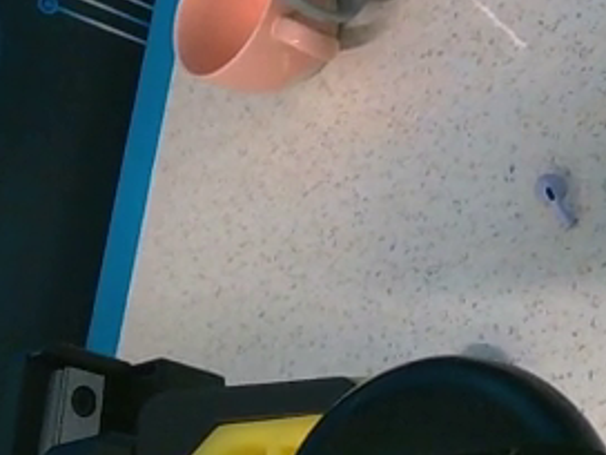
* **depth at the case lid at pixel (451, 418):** 113 mm
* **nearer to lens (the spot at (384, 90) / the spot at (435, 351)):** the spot at (435, 351)
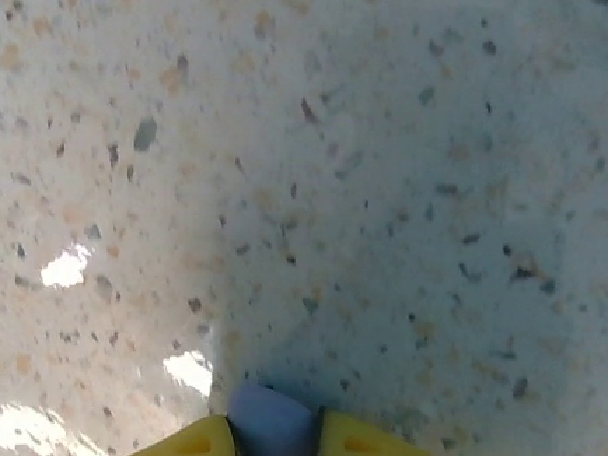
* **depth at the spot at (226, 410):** 96 mm
